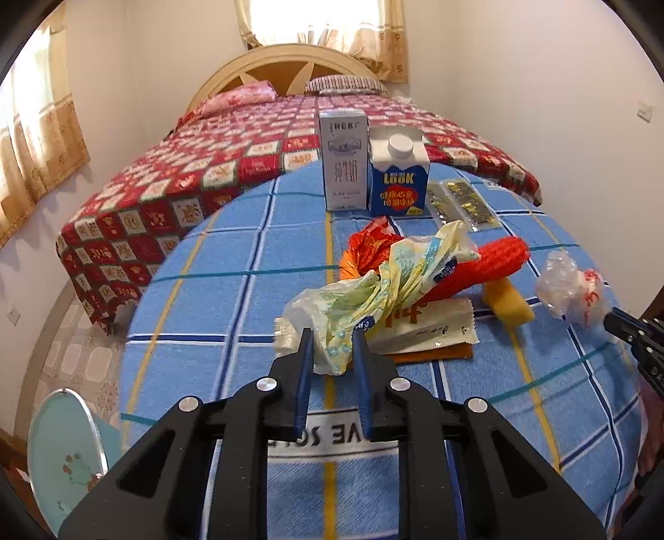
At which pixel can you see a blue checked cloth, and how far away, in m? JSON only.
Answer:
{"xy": [208, 316], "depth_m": 0.208}

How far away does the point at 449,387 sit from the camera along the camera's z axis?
0.518 feet

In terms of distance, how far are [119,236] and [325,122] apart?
69.7 cm

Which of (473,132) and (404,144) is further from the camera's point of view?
(473,132)

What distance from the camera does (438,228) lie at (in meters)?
0.292

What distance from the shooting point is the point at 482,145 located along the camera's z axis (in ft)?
1.946

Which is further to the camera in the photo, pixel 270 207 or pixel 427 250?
pixel 270 207

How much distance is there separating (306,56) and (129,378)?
2.517 meters

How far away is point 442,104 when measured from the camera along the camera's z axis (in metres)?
1.997

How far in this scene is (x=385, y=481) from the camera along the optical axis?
115 millimetres

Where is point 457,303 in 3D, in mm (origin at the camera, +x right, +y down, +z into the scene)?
(95, 23, 178)

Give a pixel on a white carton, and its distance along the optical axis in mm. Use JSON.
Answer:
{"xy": [345, 160], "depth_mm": 287}

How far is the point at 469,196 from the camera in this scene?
329 millimetres

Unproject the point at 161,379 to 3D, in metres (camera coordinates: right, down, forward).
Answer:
(-0.137, 0.085, 0.159)

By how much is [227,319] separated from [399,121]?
2.985 ft

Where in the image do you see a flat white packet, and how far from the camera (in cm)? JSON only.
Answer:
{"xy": [419, 328], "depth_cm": 16.7}

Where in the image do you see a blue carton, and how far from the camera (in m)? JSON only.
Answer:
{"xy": [399, 179], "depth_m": 0.290}

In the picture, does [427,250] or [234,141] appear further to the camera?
[234,141]

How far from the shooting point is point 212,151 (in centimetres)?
66.8

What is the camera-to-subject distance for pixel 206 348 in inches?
7.29

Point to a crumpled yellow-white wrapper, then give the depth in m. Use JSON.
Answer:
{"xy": [374, 287], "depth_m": 0.146}

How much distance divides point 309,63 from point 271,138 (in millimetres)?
1830

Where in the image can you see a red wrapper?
(477, 266)
